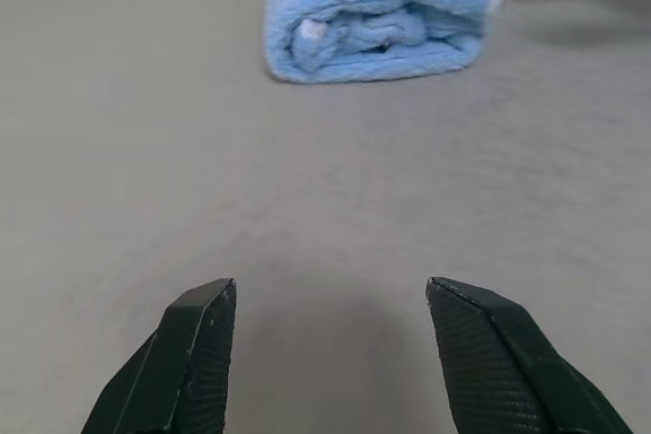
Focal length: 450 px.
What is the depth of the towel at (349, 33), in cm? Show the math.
Actual size ~ 10.3 cm
Endpoints: (263, 33), (484, 33)
Size in the image = 484 - 263 = 221 px
Depth = focal length * actual size / size in the image = 450 * 10.3 / 221 = 21.0 cm
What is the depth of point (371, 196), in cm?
17.9
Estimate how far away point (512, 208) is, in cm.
17.1
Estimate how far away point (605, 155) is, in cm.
18.5
